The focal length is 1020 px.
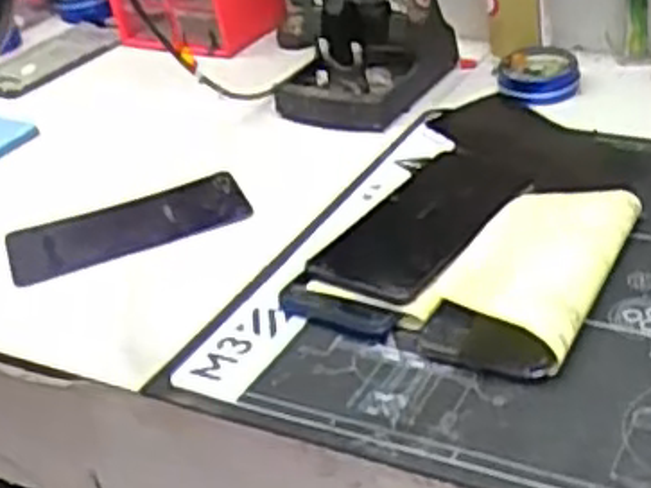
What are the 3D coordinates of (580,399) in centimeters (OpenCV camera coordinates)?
(12.2, 7.5, 48.1)

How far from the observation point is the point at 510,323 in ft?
1.606

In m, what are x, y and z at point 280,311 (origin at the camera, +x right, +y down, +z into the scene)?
(-0.024, 0.037, 0.563)

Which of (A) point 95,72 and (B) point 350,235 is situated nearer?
(B) point 350,235

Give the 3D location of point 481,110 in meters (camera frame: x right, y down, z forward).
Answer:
(0.112, -0.096, 0.723)

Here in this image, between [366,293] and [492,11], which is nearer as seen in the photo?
[366,293]

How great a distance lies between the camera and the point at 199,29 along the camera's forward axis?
83.7 centimetres

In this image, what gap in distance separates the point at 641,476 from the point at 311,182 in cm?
41.1

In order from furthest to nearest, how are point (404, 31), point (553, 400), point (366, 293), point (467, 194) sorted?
1. point (404, 31)
2. point (467, 194)
3. point (366, 293)
4. point (553, 400)

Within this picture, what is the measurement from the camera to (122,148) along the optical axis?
0.816 metres

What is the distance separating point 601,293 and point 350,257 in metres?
0.147

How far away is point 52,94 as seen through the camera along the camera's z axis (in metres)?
0.813

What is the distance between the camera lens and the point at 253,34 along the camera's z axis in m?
0.889

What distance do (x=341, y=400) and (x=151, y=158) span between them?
14.89 inches

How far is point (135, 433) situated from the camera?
1.790ft

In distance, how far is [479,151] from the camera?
647mm

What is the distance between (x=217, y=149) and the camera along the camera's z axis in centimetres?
80.9

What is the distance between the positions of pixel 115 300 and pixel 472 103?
28.6 cm

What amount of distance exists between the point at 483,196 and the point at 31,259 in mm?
278

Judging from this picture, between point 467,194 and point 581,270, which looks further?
point 467,194

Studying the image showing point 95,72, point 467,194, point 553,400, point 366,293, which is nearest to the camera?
point 553,400

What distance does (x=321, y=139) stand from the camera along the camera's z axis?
2.460ft

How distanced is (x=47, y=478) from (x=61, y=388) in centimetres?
9.4
